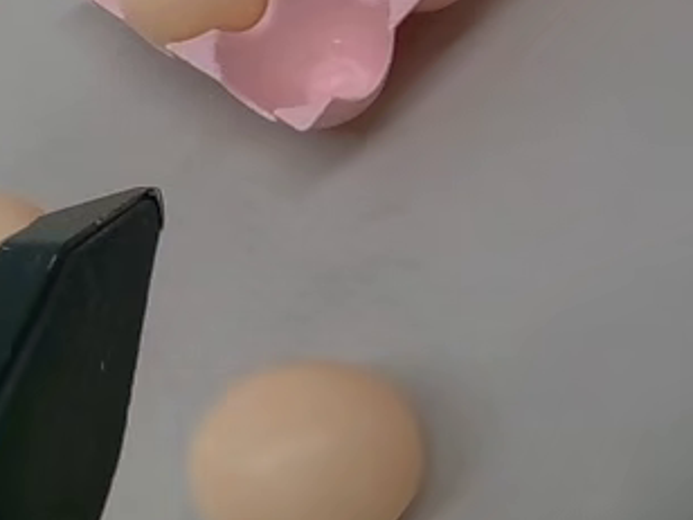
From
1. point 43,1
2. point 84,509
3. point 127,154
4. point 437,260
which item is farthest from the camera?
point 43,1

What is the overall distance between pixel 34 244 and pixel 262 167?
16.7 centimetres

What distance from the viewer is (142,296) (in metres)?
0.10

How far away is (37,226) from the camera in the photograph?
0.287 ft

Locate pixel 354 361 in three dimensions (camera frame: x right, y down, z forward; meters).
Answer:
(0.002, 0.022, 0.202)

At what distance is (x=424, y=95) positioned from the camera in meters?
0.24

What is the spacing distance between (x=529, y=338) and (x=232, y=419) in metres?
0.07

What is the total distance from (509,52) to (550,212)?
0.05 meters

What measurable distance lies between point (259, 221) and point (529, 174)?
71 millimetres

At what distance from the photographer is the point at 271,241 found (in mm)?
229

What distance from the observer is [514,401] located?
0.603 ft

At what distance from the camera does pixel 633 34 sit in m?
0.22

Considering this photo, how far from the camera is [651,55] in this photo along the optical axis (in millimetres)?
219

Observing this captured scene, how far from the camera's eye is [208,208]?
24.3 cm

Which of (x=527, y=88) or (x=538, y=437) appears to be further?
(x=527, y=88)

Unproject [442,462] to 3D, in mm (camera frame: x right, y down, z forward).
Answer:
(19, 41, 183)

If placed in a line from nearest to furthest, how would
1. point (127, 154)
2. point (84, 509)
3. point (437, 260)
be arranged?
1. point (84, 509)
2. point (437, 260)
3. point (127, 154)

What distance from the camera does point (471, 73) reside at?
23.6 cm

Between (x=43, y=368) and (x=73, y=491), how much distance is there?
0.01 m

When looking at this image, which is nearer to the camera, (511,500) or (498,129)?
(511,500)

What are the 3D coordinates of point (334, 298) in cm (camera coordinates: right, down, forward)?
(-0.3, 0.9, 21.3)

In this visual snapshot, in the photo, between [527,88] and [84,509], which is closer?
[84,509]

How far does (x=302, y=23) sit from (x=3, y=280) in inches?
7.13
